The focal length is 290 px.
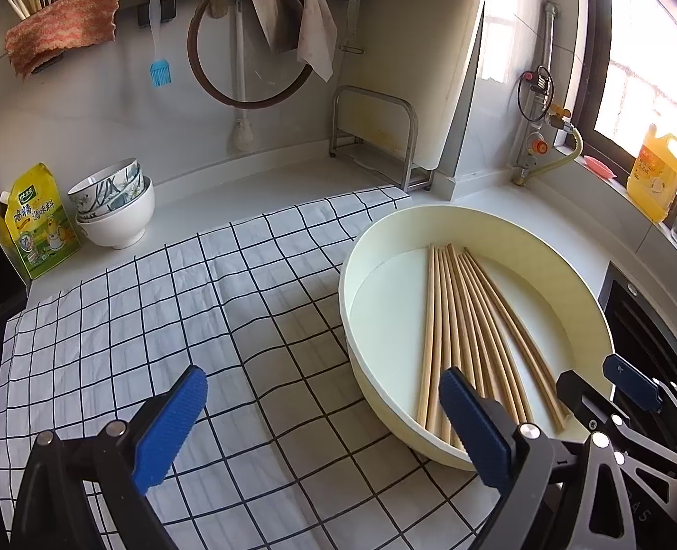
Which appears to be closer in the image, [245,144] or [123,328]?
[123,328]

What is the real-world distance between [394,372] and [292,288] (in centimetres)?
15.1

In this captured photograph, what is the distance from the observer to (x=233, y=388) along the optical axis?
0.231 meters

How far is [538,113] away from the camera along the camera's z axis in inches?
18.72

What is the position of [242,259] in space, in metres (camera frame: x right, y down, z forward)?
(-0.120, -0.020, 0.351)

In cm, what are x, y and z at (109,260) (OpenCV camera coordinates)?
(-34.7, -2.7, 34.2)

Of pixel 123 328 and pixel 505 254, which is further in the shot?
pixel 505 254

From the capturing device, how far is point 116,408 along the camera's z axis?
0.195 m

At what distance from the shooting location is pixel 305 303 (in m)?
0.309

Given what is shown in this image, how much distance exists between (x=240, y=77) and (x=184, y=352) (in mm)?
444

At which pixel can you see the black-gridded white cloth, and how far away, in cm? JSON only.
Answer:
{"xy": [134, 325], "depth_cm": 26.5}

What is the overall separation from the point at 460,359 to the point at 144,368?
0.305 metres

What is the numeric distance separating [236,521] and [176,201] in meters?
0.498

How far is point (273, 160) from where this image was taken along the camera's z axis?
542 mm

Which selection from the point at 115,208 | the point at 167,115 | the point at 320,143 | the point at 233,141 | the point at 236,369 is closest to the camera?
the point at 236,369

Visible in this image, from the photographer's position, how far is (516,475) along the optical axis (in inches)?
1.89

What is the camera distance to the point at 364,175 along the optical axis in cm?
54.4

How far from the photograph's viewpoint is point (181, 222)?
411 millimetres
